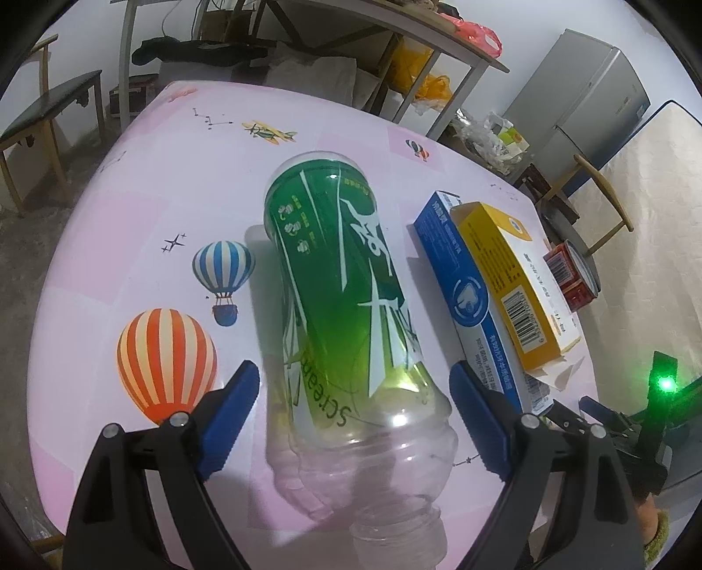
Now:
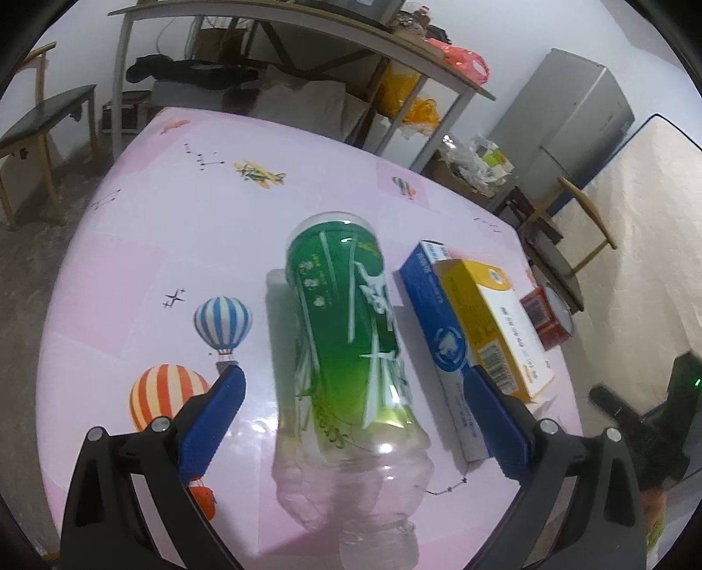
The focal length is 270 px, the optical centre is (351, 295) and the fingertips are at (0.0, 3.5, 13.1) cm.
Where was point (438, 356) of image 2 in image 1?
[457, 310]
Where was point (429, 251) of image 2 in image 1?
[445, 201]
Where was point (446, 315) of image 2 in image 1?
[465, 264]
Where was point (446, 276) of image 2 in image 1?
[464, 222]
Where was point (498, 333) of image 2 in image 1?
[522, 278]
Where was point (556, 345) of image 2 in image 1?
[578, 309]
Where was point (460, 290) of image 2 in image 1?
[479, 234]
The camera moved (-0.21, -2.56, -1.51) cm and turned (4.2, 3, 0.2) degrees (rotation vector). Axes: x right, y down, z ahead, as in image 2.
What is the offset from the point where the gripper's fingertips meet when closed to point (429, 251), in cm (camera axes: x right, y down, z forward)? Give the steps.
In image 1: (445, 201)
Lens distortion: too large to triangulate
Depth by eye ≈ 23.8 cm
Right of the camera ≈ 7.1 cm
Down from the camera ≈ -4.0 cm
Offset = (right, down, depth) − fingertips = (7.1, -4.0, 23.8) − (0.0, 3.5, 13.1) = (7.1, -7.5, 10.7) cm
Would closing now pinch that exact spot? no
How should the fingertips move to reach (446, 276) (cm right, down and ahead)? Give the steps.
In image 1: (464, 222)
Lens distortion: too large to triangulate
Depth by eye ≈ 20.3 cm
Right of the camera ≈ 7.5 cm
Down from the camera ≈ -1.4 cm
Offset = (right, down, depth) − fingertips = (7.5, -1.4, 20.3) − (0.0, 3.5, 13.1) = (7.5, -4.9, 7.2) cm
Would closing now pinch that exact spot? no
